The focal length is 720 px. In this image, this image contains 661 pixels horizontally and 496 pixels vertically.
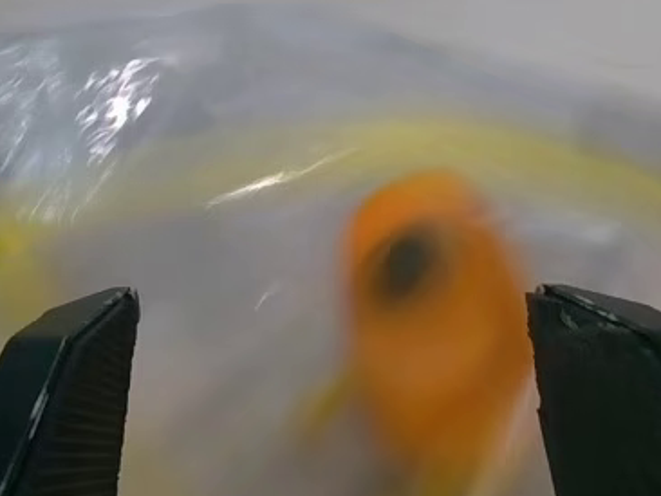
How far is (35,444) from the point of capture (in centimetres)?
6.2

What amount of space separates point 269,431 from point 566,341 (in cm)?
8.3

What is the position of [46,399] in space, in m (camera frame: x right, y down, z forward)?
(-0.027, 0.015, 0.066)

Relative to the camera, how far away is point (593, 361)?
0.086m

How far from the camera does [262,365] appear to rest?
0.554 ft

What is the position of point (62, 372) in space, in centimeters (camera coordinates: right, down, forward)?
(-2.7, 1.3, 7.0)

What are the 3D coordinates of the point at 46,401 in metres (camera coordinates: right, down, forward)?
(-0.027, 0.015, 0.066)

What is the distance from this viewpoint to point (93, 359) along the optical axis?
0.257 feet

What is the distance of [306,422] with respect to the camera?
15.9cm

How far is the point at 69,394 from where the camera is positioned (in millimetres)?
70

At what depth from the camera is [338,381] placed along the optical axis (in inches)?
6.51

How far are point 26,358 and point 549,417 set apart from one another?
0.067m

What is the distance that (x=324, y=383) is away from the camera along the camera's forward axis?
16.5cm

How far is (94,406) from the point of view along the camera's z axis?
0.077 meters
